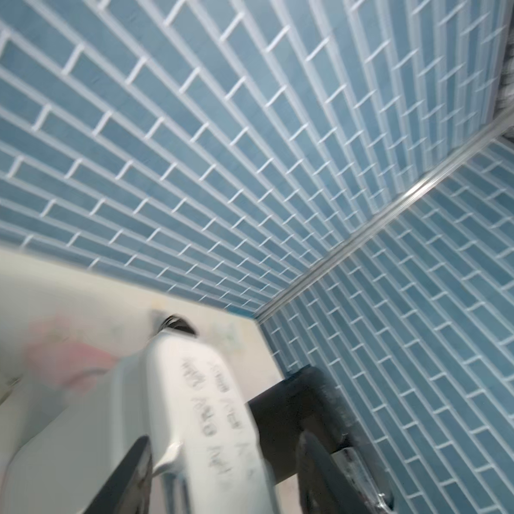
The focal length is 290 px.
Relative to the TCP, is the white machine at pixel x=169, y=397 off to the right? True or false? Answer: false
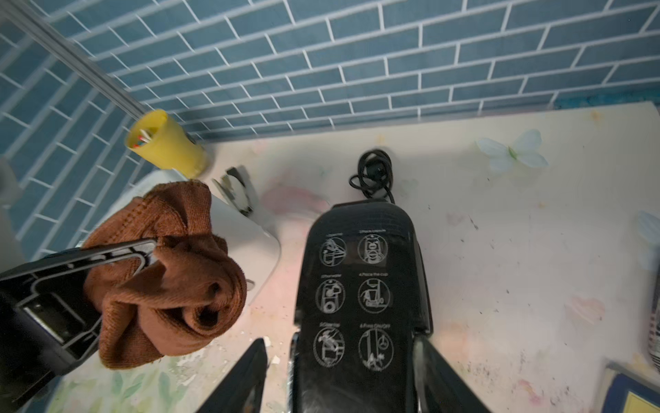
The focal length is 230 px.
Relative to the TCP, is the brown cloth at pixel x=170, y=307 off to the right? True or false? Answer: false
